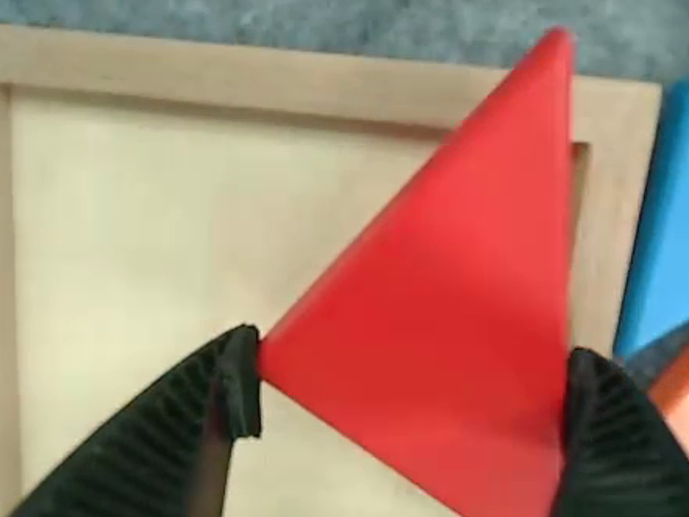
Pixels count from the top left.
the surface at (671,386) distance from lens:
12.8 centimetres
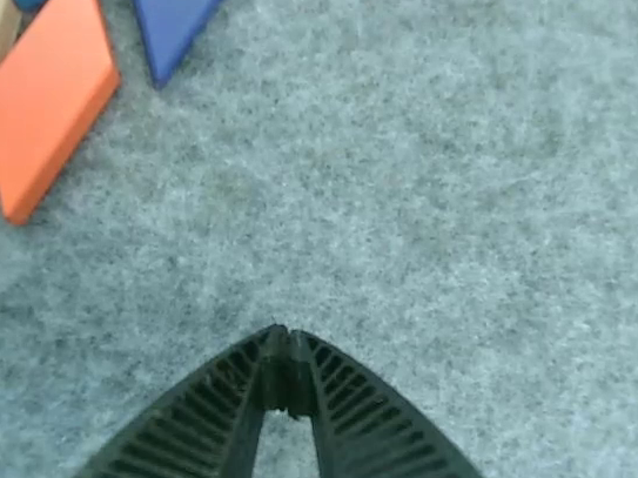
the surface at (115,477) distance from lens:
8.1 centimetres
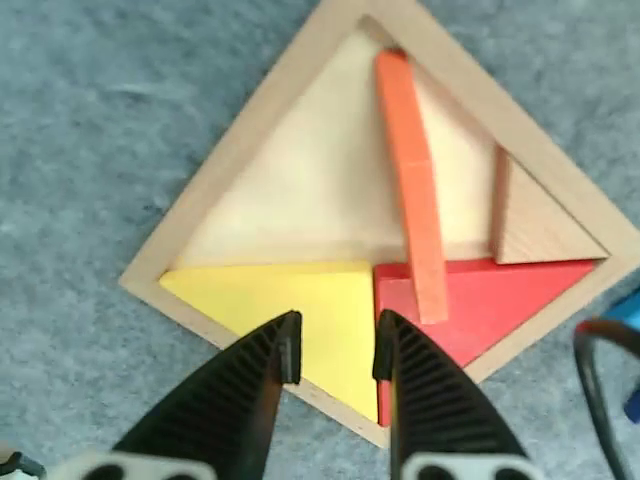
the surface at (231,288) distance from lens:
14.5 centimetres
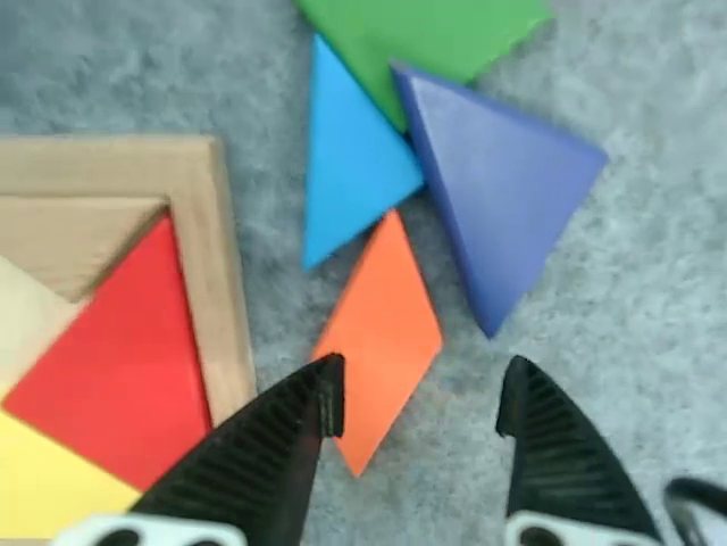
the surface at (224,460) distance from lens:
8.9 centimetres
